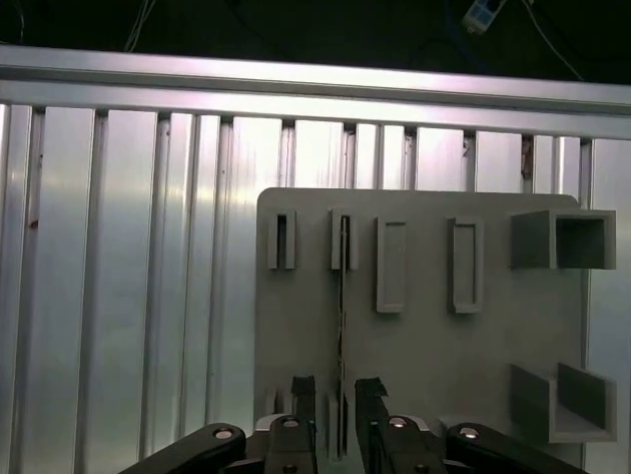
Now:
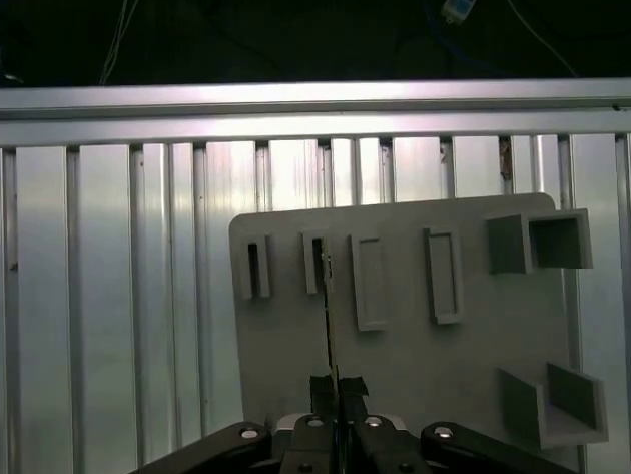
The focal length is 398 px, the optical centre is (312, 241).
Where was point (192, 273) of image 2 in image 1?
[210, 244]
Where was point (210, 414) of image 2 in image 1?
[216, 388]
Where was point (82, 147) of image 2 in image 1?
[111, 112]
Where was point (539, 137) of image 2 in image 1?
[562, 139]
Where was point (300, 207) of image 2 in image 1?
[322, 188]
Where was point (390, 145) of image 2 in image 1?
[414, 135]
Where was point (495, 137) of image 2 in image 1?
[518, 135]
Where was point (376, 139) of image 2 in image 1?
[401, 128]
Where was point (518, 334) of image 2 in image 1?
[529, 330]
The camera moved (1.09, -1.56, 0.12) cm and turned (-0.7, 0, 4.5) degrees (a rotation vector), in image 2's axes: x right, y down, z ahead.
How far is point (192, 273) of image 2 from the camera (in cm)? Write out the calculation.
Match in image 1: (210, 244)
Lens distortion: small
Without the rotation = (210, 244) rotated by (0.7, 0, -4.5) degrees = (210, 247)
Shift in y = 247 - 273 = -26 px
Pixels from centre = 247 - 241 = 6 px
Depth = (focal length × move down - pixels from centre × move ahead) / shift = (398 × (-1.56) - 6 × 0.12) / (-26) = (-620.88 - 0.72) / (-26) = -621.6 / (-26) = 23.9 cm
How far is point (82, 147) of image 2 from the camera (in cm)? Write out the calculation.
Match in image 1: (111, 112)
Lens distortion: small
Without the rotation = (111, 112) rotated by (0.7, 0, -4.5) degrees = (101, 123)
Shift in y = 123 - 147 = -24 px
Pixels from centre = 123 - 241 = -118 px
Depth = (focal length × move down - pixels from centre × move ahead) / shift = (398 × (-1.56) - (-118) × 0.12) / (-24) = (-620.88 - (-14.16)) / (-24) = -606.72 / (-24) = 25.3 cm
